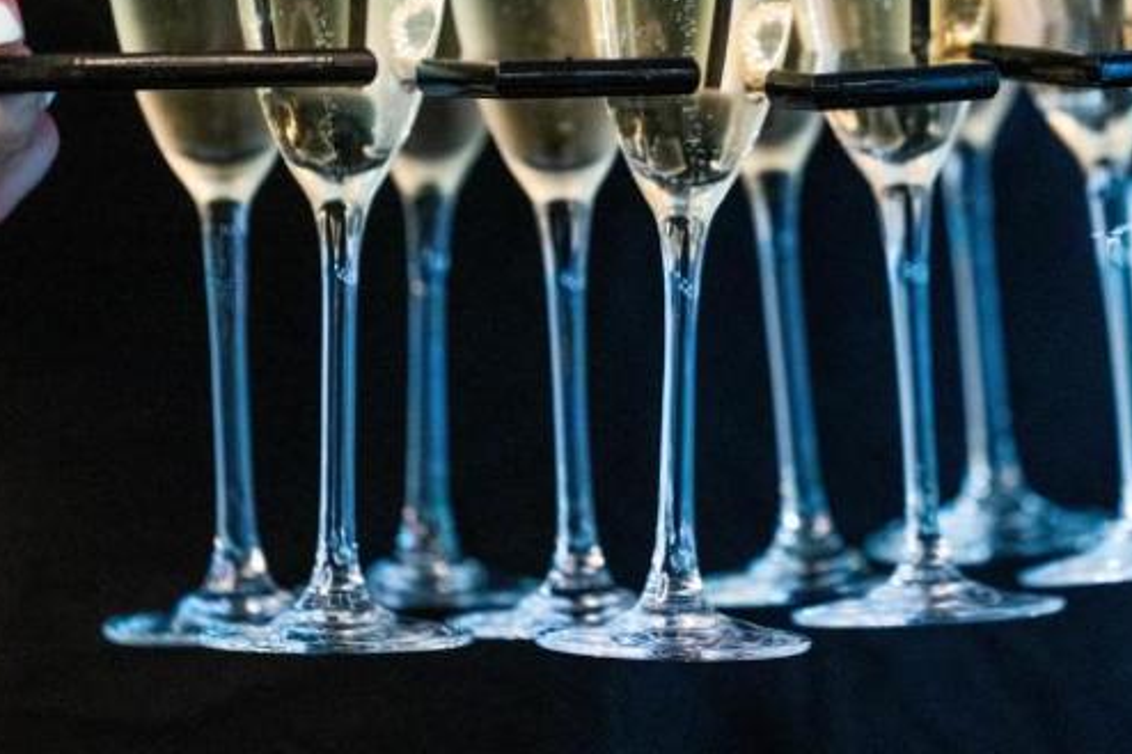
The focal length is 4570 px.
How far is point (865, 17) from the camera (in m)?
1.174
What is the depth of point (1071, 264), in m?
1.491
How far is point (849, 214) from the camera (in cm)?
143.7
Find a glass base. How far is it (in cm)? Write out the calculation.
Pixel: (677, 638)
Edge pixels: (539, 638), (810, 645)
Apparent size = sqrt((810 - 539)^2 + (645 - 638)^2) = 271 px
Physical size ≈ 6.5 cm
Depth = focal length * physical size / apparent size = 4570 * 6.5 / 271 = 109.6 cm
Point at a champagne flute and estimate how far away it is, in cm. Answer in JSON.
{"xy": [690, 150], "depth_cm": 114.6}
